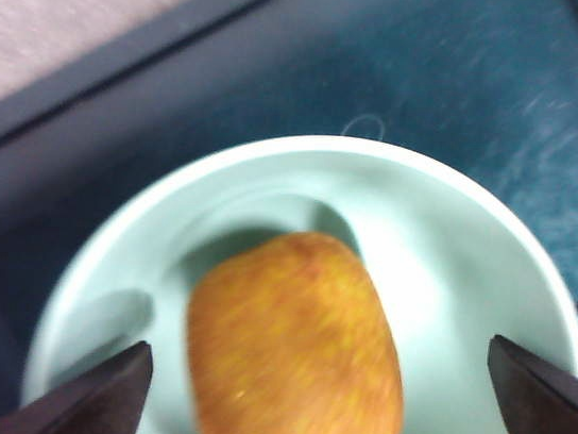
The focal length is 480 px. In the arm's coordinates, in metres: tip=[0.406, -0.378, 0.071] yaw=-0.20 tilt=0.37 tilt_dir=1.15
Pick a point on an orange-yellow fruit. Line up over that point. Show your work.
Orange-yellow fruit: pixel (294, 367)
Going straight down, the gripper lands at: (326, 351)
Error right in the image: about -0.008 m
Error up in the image: about -0.002 m
Image right, in the arm's axes = (cos(yaw), sin(yaw)) = (cos(-0.20), sin(-0.20)) = (0.980, -0.199)
Image up, in the arm's axes = (-sin(yaw), cos(yaw)) = (0.199, 0.980)
Move = error right * image right + error up * image up = -0.008 * (0.980, -0.199) + (-0.002) * (0.199, 0.980) = (-0.008, 0.000) m
Goal = tip + move = (0.406, -0.378) + (-0.008, 0.000) = (0.398, -0.378) m
Length of the move = sqrt((-0.008)^2 + 0.000^2) = 0.008 m
Lined up before the move (within 0.02 m)? 0.008 < 0.02, so yes
